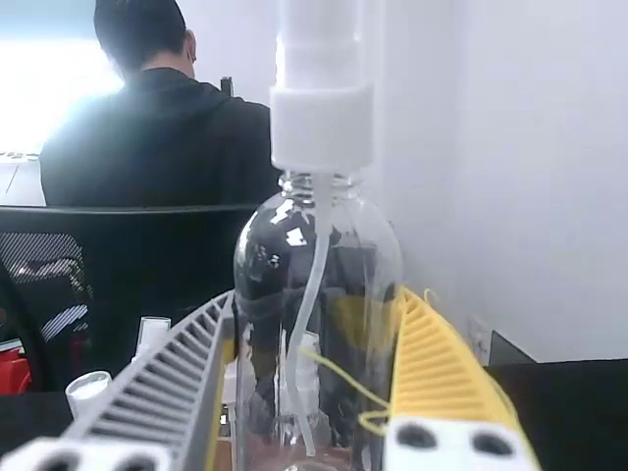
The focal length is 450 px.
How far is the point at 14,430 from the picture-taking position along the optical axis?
1.411 ft

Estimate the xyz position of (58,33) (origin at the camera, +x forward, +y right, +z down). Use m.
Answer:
(2.107, -1.152, -0.921)

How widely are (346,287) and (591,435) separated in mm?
460

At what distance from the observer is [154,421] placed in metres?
0.08

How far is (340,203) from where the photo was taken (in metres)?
0.11

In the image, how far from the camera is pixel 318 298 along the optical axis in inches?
4.09

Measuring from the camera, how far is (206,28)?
6.589 feet

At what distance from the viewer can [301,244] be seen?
104mm

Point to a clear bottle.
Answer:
(323, 287)

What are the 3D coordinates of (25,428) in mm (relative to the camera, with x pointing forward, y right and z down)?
(434, -270, 194)

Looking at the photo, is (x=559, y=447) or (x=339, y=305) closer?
(x=339, y=305)

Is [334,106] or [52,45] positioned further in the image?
[52,45]

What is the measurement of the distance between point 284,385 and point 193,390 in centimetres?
2.6

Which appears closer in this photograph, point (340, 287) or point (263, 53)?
point (340, 287)

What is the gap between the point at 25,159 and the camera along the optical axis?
81.88 inches

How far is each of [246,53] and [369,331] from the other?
2.10m

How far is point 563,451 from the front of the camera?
1.330 ft

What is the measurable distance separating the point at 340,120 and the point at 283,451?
0.270ft
